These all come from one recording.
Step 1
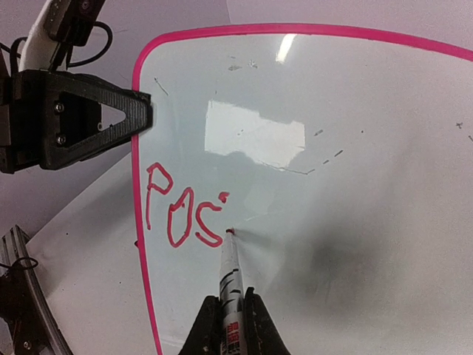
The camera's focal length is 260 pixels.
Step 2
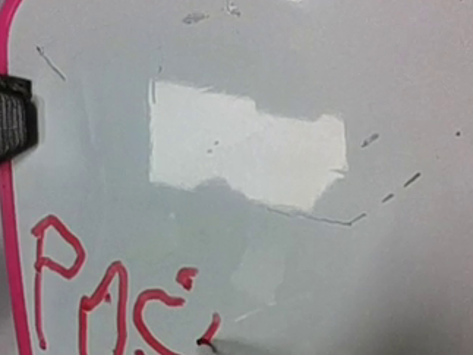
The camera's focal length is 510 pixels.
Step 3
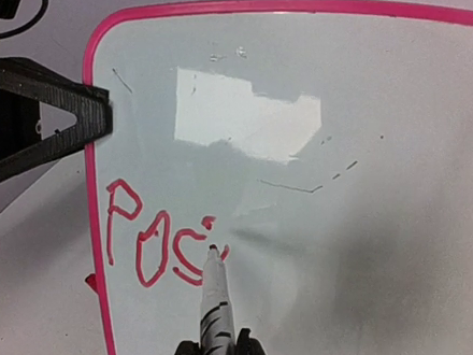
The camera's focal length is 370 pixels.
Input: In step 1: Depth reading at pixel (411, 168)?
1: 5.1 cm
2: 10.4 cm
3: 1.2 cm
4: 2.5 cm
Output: 2: 10.4 cm
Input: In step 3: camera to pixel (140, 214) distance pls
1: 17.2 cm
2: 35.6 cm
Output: 1: 17.2 cm
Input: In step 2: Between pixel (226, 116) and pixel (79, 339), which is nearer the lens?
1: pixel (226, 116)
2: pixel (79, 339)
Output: 1: pixel (226, 116)
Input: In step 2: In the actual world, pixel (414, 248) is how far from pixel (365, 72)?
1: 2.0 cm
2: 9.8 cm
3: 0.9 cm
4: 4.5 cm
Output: 4: 4.5 cm
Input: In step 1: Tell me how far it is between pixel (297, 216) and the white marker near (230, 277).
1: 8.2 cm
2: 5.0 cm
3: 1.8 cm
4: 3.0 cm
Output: 2: 5.0 cm
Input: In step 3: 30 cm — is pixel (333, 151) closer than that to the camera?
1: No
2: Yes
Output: 2: Yes
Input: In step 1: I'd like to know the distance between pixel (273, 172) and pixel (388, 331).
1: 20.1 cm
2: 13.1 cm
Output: 2: 13.1 cm
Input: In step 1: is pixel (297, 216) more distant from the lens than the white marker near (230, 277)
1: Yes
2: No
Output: 1: Yes
